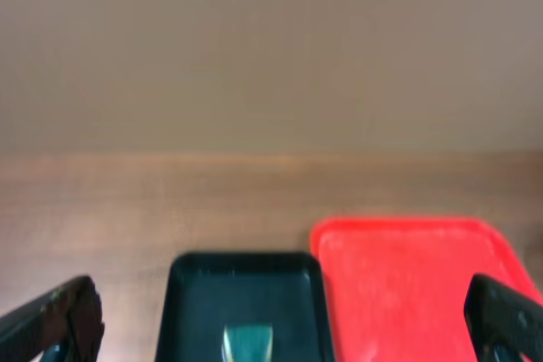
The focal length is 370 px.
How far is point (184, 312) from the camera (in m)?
0.44
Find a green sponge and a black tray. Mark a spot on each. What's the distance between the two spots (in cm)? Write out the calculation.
Green sponge: at (246, 338), depth ≈ 39.5 cm
Black tray: at (231, 289), depth ≈ 46.7 cm
Gap across the image ≈ 4.0 cm
Depth gap = 46.7 − 39.5 = 7.2 cm
Distance = √(gap across the image² + depth gap²) = √(4.0² + 7.2²) = 8.2 cm
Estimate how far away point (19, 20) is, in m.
0.47
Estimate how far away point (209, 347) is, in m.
0.41
